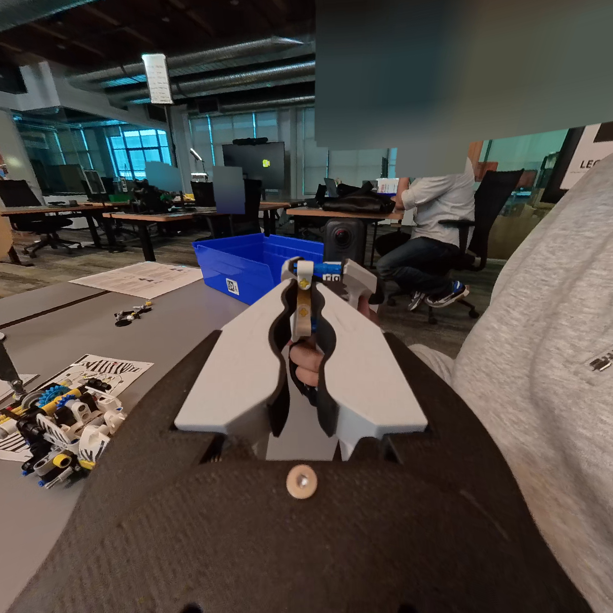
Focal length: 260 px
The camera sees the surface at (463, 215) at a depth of 168.5 centimetres.
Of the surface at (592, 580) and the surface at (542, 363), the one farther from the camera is the surface at (542, 363).
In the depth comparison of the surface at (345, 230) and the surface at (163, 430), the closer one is the surface at (163, 430).
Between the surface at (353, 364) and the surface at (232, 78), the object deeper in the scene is the surface at (232, 78).
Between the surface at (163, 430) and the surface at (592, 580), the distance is 16.1 centimetres.
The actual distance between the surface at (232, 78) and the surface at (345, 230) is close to 625.0 centimetres.
